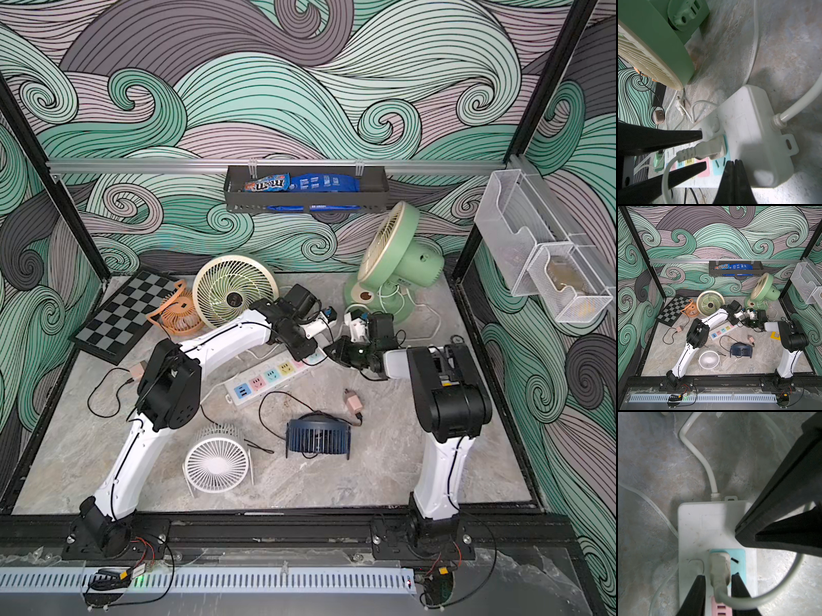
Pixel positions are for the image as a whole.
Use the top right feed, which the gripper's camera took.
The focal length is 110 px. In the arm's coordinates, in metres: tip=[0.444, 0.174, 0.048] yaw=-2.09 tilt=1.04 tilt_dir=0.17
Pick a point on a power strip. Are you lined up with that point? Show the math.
Power strip: pixel (751, 123)
Going straight down, the gripper lands at: (760, 159)
Gap right in the picture ≈ 0.019 m, after correcting for the viewing angle (in raw pixels, the point is left of the landing spot)
Gap up in the picture ≈ 0.032 m
Picture right, in the arm's axes = (cos(yaw), sin(yaw)) = (cos(-2.09), sin(-2.09)) = (-0.496, -0.868)
Picture up, in the arm's axes = (-sin(yaw), cos(yaw)) = (0.868, -0.496)
Move = gap right * picture right + gap up * picture up = 0.019 * (-0.496, -0.868) + 0.032 * (0.868, -0.496) = (0.018, -0.032) m
Target = tip + move = (0.444, 0.174) + (0.018, -0.032) = (0.462, 0.142) m
Length of the move = sqrt(0.018^2 + (-0.032)^2) = 0.037 m
Lined up (within 0.02 m)? 0.037 >= 0.02, so no
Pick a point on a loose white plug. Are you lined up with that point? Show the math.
Loose white plug: pixel (680, 106)
Going straight down, the gripper lands at: (760, 159)
Gap right in the picture ≈ -0.236 m
Gap up in the picture ≈ 0.090 m
Picture right, in the arm's axes = (cos(yaw), sin(yaw)) = (cos(-2.09), sin(-2.09)) = (-0.496, -0.868)
Picture up, in the arm's axes = (-sin(yaw), cos(yaw)) = (0.868, -0.496)
Move = gap right * picture right + gap up * picture up = -0.236 * (-0.496, -0.868) + 0.090 * (0.868, -0.496) = (0.195, 0.160) m
Target = tip + move = (0.444, 0.174) + (0.195, 0.160) = (0.639, 0.334) m
Length of the move = sqrt(0.195^2 + 0.160^2) = 0.252 m
Lined up (within 0.02 m)? 0.252 >= 0.02, so no
